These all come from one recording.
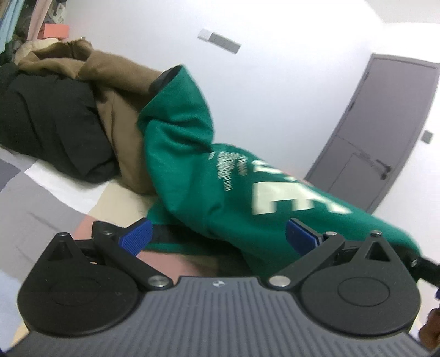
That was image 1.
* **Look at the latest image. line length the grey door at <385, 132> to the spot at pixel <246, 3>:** 1.59 m.
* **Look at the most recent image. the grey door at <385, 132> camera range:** 1.34 m.
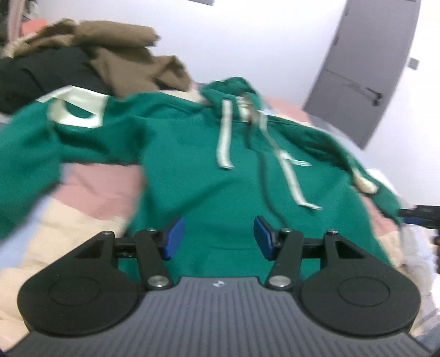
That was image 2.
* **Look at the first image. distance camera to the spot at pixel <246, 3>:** 1.24 m.
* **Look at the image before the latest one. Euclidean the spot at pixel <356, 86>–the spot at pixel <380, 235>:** 2.45 m.
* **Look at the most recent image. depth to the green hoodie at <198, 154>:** 0.35 m.
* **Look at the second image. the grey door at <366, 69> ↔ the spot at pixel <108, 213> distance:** 2.01 m.
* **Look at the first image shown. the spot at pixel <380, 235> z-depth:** 0.08 m.
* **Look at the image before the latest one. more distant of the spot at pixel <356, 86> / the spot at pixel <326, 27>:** The spot at pixel <356, 86>.
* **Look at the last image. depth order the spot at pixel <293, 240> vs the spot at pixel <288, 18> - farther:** The spot at pixel <288, 18>.
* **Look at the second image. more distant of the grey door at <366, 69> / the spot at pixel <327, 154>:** The grey door at <366, 69>.
